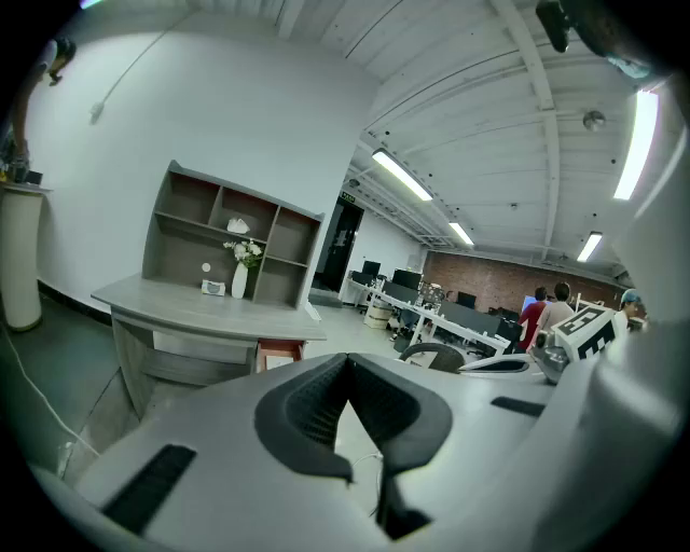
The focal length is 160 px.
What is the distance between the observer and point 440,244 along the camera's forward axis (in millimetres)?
5060

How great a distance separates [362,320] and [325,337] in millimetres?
3060

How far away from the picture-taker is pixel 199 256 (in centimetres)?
71.8

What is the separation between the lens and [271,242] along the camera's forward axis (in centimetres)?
89.9

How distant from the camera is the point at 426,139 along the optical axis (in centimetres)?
157.2

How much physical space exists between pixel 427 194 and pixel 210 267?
2744mm

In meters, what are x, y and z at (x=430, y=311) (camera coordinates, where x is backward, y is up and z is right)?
(-2.316, -0.525, 1.306)

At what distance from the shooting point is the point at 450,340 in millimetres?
3500

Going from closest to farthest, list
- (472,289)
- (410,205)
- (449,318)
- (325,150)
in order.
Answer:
(325,150) → (449,318) → (410,205) → (472,289)

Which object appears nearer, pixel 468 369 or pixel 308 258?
pixel 468 369

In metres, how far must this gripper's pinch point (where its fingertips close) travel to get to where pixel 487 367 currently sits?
0.188

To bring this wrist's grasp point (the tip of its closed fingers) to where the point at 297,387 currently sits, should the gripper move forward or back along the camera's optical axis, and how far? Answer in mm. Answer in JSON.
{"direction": "back", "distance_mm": 51}

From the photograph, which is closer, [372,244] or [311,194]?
[311,194]

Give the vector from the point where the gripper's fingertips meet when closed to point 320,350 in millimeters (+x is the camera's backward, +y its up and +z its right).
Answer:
(-1763, -850, -313)

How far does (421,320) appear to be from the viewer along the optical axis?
230.5 centimetres

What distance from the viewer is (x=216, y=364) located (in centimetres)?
72.6

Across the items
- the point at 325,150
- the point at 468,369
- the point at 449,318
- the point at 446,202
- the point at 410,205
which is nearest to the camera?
the point at 468,369

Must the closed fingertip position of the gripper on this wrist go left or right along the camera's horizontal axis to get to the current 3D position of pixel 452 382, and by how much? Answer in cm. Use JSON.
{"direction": "right", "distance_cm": 3.8}

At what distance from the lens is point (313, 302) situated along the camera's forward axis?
3.884 m

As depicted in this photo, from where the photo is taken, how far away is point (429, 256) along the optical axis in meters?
5.431

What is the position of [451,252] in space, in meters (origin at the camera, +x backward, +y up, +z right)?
(-4.973, 0.828, 3.597)

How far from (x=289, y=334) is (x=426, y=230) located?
4989mm

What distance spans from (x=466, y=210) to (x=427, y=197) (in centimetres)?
142.3

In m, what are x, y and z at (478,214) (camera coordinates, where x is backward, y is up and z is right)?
(-2.768, 1.338, 2.801)

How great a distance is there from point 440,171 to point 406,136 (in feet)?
2.783

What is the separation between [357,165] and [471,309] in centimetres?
290.7

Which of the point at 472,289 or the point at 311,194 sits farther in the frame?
the point at 472,289
